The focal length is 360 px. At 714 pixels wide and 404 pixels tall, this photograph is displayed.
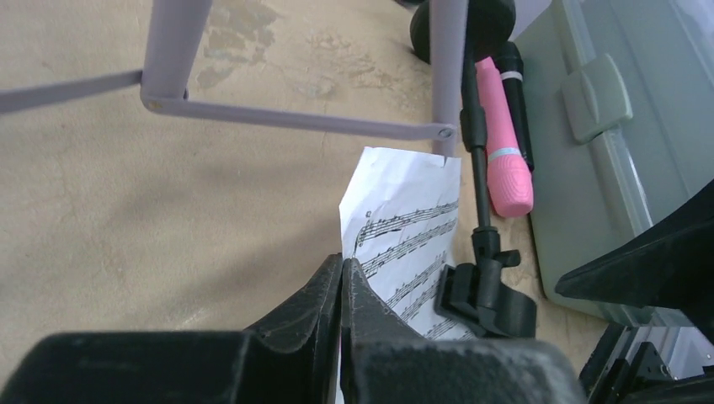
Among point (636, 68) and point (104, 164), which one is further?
point (636, 68)

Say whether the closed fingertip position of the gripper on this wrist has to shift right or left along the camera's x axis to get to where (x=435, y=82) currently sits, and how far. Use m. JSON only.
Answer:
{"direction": "right", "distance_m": 0.041}

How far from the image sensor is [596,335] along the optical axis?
1.408ft

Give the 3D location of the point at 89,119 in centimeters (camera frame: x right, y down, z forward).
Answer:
(-15.3, -4.7, 20.2)

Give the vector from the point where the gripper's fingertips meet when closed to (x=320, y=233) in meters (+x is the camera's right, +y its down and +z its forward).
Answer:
(-0.022, -0.003, 0.113)

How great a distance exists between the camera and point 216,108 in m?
0.173

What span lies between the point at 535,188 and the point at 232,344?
0.454 meters

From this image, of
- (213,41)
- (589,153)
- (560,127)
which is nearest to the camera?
(213,41)

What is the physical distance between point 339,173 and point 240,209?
0.089 meters

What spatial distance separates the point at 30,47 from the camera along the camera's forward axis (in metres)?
0.198

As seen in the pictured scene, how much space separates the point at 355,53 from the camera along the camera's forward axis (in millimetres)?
361

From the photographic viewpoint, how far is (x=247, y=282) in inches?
8.62

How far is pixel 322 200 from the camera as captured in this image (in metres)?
0.273

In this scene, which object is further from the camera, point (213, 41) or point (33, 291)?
point (213, 41)

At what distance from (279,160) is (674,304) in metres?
0.265

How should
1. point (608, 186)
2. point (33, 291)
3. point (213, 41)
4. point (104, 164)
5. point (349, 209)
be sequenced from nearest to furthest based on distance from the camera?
1. point (349, 209)
2. point (33, 291)
3. point (104, 164)
4. point (213, 41)
5. point (608, 186)

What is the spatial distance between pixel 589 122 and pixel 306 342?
1.364 feet

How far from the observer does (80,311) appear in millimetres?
170

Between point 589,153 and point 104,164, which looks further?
point 589,153

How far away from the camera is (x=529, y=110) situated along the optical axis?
0.466m

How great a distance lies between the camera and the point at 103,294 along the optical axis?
0.177 metres

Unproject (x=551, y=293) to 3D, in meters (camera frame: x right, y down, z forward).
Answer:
(0.201, 0.095, 0.383)

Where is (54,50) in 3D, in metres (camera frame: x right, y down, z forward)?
(-0.175, -0.087, 0.204)

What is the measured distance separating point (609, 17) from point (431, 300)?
417 mm

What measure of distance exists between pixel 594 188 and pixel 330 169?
27.0cm

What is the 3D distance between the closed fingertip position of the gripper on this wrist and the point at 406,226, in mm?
47

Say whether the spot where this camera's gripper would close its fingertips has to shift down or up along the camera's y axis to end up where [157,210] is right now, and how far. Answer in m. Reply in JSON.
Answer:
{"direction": "up", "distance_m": 0.020}
